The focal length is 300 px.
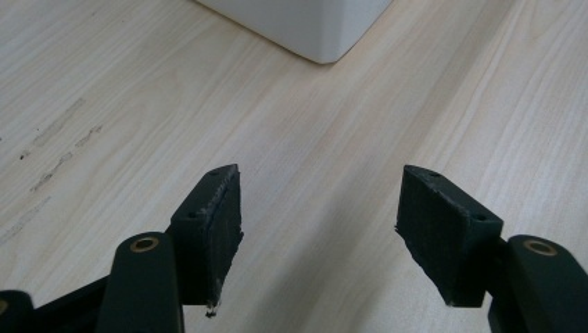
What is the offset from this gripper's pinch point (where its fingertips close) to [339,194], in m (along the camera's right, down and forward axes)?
(0.014, 0.008, 0.048)

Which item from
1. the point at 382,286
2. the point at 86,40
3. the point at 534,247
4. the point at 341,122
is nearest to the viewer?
the point at 534,247

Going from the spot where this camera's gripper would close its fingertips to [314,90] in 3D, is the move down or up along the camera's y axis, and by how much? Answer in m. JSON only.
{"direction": "up", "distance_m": 0.054}

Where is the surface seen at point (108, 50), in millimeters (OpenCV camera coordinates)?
(-130, -82, 210)

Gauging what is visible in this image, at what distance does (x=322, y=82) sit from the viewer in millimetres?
188

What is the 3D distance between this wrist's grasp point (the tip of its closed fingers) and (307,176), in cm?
5.3

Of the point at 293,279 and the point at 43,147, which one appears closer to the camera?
the point at 293,279

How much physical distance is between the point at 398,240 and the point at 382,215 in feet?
0.048

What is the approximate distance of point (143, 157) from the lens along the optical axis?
0.580ft

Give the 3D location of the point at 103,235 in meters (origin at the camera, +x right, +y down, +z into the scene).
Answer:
(-0.103, 0.037, 0.161)

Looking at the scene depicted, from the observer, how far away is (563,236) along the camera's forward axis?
14.7 centimetres

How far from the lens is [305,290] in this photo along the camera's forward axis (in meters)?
0.145

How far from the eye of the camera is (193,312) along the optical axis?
5.60 inches

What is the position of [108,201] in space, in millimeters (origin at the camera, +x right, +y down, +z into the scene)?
(-104, 20, 168)

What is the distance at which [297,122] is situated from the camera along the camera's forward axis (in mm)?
179

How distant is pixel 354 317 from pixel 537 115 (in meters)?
0.153

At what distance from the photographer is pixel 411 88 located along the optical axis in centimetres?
18.3

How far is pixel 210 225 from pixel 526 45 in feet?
0.739

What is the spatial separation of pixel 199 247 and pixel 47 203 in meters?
0.156

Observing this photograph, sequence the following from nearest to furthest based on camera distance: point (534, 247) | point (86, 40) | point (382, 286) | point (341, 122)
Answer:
point (534, 247), point (382, 286), point (341, 122), point (86, 40)

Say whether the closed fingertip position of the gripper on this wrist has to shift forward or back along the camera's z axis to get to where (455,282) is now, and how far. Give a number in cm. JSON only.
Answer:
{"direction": "back", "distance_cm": 3.9}

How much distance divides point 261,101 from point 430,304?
0.142m

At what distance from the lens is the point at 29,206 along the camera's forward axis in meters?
0.170

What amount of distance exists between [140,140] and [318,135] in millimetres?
107

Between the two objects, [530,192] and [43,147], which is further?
[43,147]

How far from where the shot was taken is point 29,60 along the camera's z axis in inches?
8.31

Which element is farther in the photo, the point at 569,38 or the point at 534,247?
the point at 569,38
